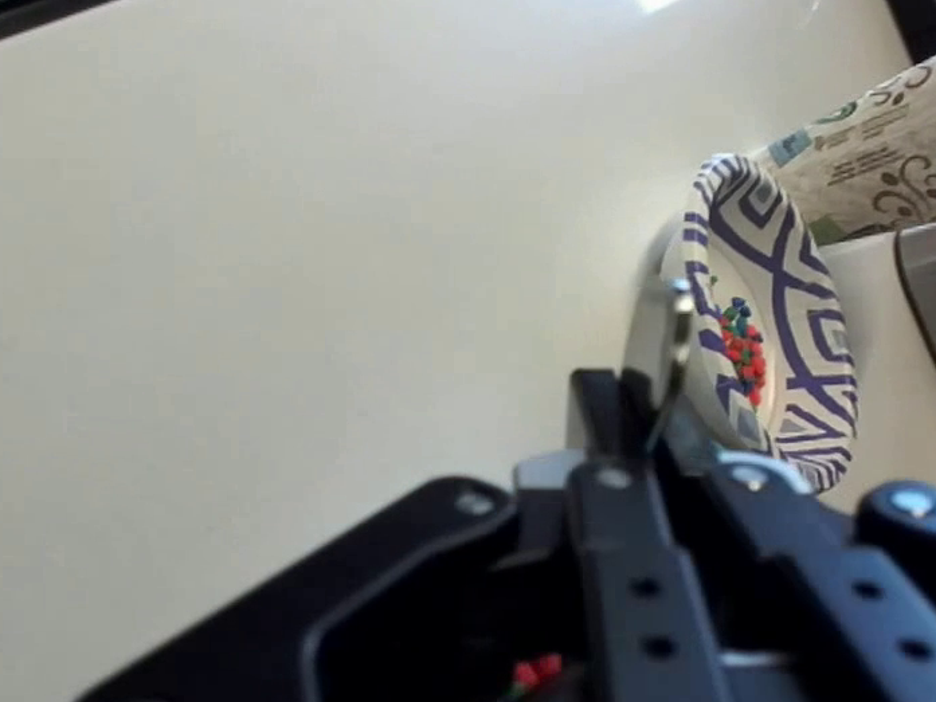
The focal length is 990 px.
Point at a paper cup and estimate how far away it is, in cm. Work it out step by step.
Position in the image: (907, 161)
Endpoints: (862, 97), (932, 221)
Size in the image = √((932 − 862)² + (221 − 97)²) = 142 px
True size ≈ 6.9 cm
Distance = focal length × true size / size in the image = 990 × 6.9 / 142 = 48.1 cm
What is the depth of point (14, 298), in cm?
20.7
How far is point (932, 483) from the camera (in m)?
0.634
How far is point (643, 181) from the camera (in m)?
0.439
